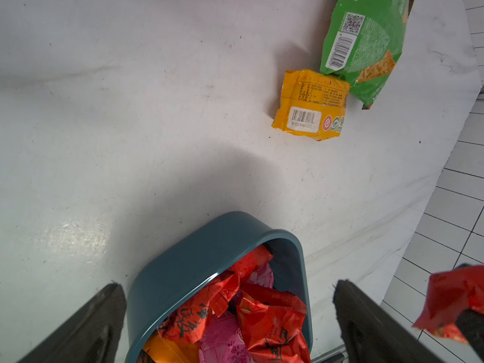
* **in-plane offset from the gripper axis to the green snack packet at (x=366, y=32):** right 0.138 m / up 0.095 m
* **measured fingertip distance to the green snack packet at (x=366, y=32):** 0.240 m
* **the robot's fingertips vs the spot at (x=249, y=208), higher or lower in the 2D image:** lower
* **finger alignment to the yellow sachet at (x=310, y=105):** right 0.086 m / up 0.039 m
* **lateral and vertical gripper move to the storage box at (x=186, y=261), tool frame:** left 0.025 m / down 0.059 m
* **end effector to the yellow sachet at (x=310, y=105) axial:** 0.144 m
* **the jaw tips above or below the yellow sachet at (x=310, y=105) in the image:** below
